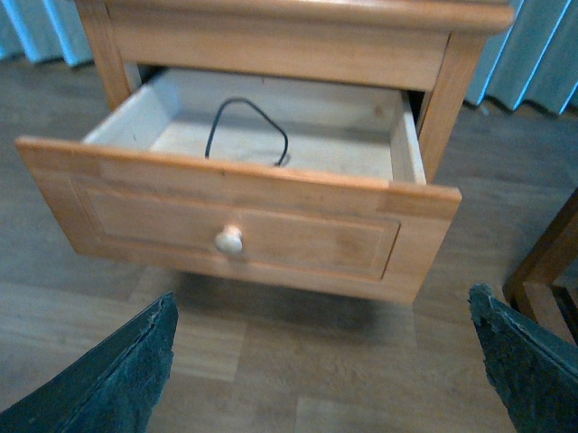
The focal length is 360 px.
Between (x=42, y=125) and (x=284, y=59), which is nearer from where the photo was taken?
(x=284, y=59)

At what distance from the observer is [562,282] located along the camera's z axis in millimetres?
654

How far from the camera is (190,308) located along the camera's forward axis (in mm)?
649

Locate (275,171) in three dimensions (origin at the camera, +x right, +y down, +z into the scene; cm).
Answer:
(-1.2, -3.9, 28.5)

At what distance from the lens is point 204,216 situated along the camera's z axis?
0.325m

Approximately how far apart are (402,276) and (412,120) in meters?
0.204

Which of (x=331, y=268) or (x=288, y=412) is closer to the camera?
(x=331, y=268)

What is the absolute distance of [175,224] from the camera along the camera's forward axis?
33.8 cm

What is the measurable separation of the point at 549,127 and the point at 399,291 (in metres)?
1.179

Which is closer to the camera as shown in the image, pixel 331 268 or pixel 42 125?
pixel 331 268

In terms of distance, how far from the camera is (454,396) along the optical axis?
548mm

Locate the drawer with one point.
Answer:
[245,212]

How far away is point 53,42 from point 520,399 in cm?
175.7

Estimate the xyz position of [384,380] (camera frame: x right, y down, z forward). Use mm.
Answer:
(149, 251, 563)

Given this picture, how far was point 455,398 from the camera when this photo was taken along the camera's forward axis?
546 mm

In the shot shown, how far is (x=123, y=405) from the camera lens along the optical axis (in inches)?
2.99

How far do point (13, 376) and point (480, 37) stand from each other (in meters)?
0.783

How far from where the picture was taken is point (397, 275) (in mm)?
337
